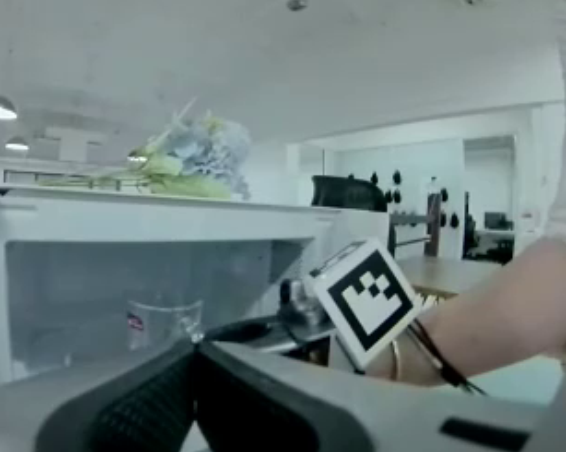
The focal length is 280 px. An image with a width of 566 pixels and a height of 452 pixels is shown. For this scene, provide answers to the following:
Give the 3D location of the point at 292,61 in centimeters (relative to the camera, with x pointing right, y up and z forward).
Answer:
(26.1, 261.0, 411.1)

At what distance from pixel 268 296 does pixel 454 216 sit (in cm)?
507.6

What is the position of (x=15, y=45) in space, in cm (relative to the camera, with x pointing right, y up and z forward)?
(-343.8, 248.8, 212.5)

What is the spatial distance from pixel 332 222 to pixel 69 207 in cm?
26.8

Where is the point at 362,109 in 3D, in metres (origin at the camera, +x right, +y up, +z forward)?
(1.124, 1.534, 3.669)

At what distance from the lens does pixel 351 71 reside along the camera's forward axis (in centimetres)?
362.3

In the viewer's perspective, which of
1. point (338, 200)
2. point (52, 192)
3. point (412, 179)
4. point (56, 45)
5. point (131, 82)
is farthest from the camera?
point (412, 179)

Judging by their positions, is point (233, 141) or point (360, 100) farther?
point (360, 100)

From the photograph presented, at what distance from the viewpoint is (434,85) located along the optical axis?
120.42 inches

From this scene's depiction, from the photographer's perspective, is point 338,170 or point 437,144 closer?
point 437,144

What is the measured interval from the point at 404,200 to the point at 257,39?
12.057 feet

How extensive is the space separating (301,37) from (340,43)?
56.2 cm

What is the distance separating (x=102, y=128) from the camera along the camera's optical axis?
508.6cm

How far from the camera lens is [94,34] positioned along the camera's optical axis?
2622 millimetres

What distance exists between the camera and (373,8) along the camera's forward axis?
2986mm

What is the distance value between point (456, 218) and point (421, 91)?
2312 mm

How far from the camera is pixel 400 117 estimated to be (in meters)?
3.381

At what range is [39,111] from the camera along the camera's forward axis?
3.949 m

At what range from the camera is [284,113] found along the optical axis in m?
4.411

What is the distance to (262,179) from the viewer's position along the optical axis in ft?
17.147

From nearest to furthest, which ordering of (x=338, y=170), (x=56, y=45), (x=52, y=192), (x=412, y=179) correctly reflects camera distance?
(x=52, y=192)
(x=56, y=45)
(x=412, y=179)
(x=338, y=170)

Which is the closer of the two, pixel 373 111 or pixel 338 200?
pixel 338 200

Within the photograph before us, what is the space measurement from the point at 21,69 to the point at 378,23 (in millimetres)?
5359
